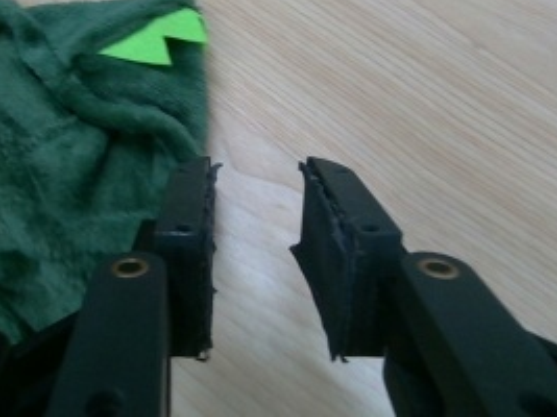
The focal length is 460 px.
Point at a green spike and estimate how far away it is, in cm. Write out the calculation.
Location: (159, 36)
Edges: (146, 26), (169, 65)
Size in the image = √((169 − 146)² + (65 − 26)²) = 45 px
True size ≈ 1.6 cm
Distance = focal length × true size / size in the image = 460 × 1.6 / 45 = 16.4 cm
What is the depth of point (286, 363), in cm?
13.1
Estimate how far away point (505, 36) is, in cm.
16.9
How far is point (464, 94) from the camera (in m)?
0.161
